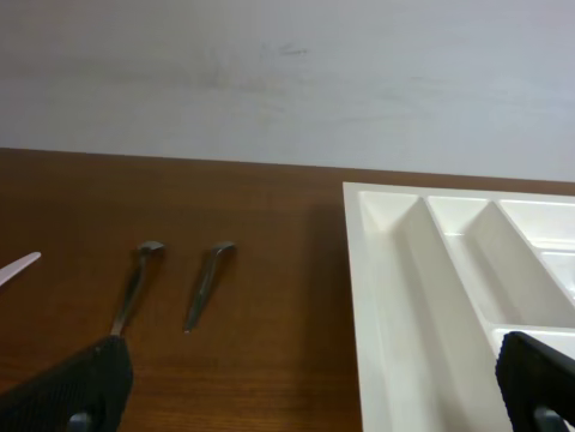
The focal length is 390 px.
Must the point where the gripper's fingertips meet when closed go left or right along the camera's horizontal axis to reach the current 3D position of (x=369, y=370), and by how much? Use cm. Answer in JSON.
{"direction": "right", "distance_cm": 4.3}

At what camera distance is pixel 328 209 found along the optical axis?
0.507 meters

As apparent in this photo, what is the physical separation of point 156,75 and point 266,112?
0.166m

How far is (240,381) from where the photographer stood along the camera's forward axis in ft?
0.939

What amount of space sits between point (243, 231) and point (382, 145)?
0.277 m

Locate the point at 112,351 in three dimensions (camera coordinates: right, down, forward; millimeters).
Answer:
(-40, 31, 91)

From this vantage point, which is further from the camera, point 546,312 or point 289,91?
point 289,91

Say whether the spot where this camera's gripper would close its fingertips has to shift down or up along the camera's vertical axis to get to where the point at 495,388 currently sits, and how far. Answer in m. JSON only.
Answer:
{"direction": "down", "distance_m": 0.078}

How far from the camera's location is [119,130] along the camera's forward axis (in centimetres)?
62.0

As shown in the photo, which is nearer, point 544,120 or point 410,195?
point 410,195

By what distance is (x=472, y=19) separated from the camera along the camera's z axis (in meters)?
0.509

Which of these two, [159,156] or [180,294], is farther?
[159,156]

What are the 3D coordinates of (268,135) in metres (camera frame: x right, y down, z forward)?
(-0.028, -0.125, 0.609)

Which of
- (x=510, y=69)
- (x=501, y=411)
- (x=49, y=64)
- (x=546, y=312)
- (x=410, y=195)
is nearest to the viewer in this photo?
(x=501, y=411)

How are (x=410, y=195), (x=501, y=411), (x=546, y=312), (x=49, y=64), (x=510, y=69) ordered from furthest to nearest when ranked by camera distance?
(x=49, y=64) → (x=510, y=69) → (x=410, y=195) → (x=546, y=312) → (x=501, y=411)

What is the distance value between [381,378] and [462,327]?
10.5cm

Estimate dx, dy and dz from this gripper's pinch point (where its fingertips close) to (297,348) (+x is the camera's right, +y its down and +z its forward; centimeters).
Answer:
(0.2, 7.2, 21.7)

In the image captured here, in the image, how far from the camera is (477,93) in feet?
1.816

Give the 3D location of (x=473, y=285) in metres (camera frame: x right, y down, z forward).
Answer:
(0.191, 0.071, 0.383)

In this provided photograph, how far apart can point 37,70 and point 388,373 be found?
0.622 meters

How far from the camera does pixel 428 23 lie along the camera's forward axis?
516 mm

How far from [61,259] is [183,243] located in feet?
0.388

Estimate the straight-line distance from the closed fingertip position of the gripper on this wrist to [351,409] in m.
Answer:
0.202

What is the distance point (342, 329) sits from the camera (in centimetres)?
33.0

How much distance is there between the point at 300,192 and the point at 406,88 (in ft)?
0.726

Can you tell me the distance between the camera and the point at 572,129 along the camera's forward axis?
56.5 centimetres

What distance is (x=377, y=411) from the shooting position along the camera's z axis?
0.686 ft
